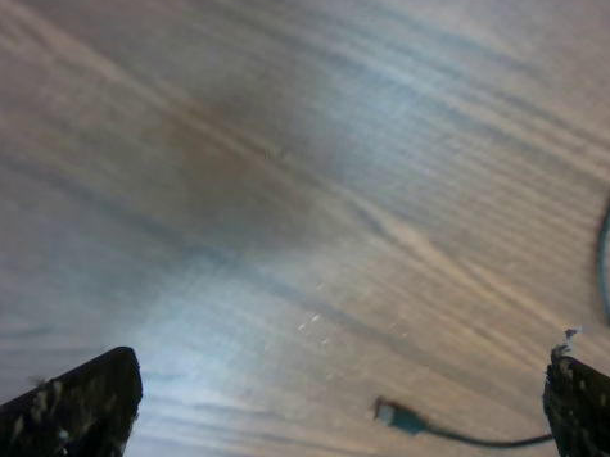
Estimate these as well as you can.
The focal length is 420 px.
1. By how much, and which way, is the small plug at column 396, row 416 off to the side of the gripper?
Right: 3.7 centimeters.
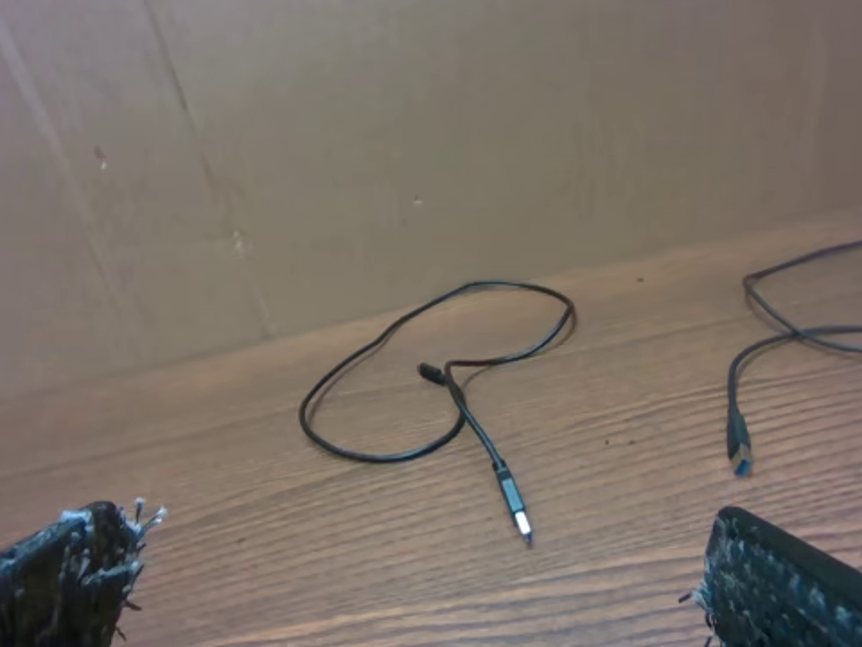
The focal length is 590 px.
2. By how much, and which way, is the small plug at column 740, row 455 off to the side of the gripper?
Right: 18.0 centimeters.
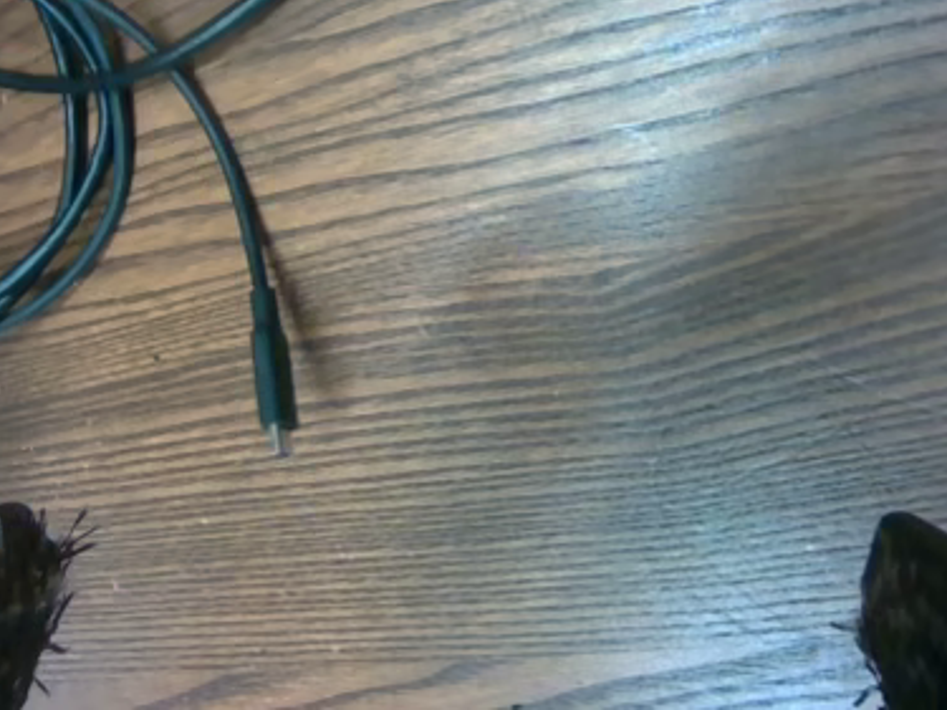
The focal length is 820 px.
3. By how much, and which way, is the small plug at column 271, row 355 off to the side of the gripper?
Left: 5.1 centimeters.
